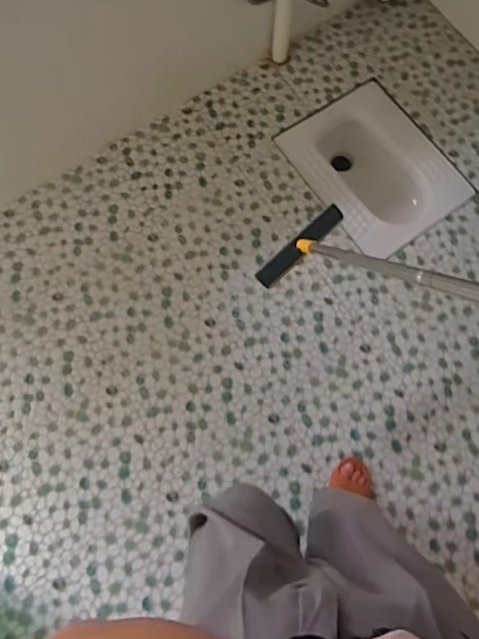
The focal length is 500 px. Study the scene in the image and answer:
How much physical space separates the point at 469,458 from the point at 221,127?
1.178 m

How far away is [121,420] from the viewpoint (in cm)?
140.1

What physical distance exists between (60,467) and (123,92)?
3.724ft

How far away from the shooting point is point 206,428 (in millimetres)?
1380

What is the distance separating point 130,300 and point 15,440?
440mm

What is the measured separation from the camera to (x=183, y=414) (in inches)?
54.79

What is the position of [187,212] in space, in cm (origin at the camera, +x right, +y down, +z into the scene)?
(-15.2, -32.8, 149.5)

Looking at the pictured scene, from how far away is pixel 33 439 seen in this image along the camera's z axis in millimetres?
1409

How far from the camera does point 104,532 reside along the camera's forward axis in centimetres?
135.9

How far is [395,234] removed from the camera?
144.6cm

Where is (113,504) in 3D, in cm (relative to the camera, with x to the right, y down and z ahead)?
(-30.0, 43.2, 136.7)

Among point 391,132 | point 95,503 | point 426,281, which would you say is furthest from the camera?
point 391,132

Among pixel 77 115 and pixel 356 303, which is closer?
pixel 356 303

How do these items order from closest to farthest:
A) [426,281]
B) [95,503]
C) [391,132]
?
[426,281] → [95,503] → [391,132]

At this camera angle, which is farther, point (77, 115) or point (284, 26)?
point (77, 115)

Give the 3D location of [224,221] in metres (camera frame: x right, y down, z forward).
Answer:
(-0.041, -0.298, 1.481)

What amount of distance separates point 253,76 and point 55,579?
4.845ft

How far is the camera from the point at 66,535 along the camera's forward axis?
1359mm

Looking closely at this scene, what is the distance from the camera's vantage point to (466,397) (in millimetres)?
1351

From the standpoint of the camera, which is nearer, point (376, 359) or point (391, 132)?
point (376, 359)

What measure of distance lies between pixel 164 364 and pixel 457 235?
0.921 metres

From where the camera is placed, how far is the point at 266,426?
4.499 ft

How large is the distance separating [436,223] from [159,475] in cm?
103.3
